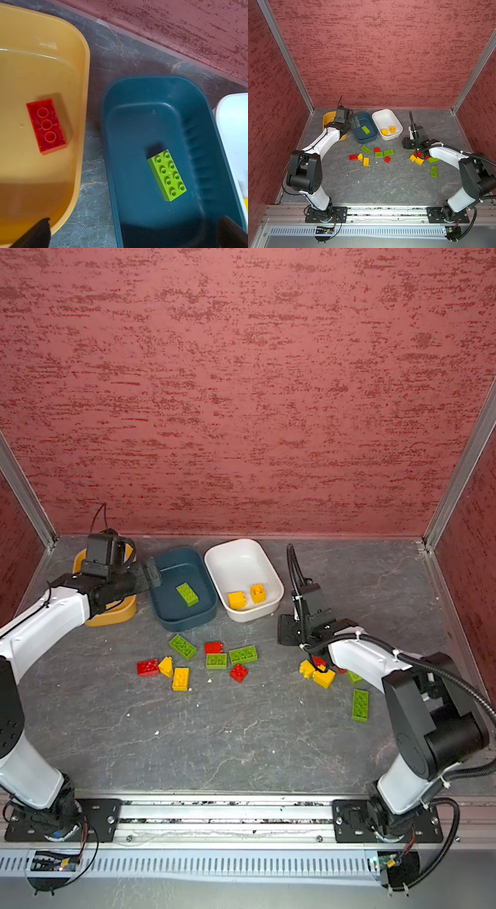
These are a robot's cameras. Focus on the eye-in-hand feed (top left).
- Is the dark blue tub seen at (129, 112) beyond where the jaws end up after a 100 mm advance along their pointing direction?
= yes
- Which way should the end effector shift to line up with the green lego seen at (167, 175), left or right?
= right
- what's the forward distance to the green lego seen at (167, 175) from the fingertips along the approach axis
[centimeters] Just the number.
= 13.3
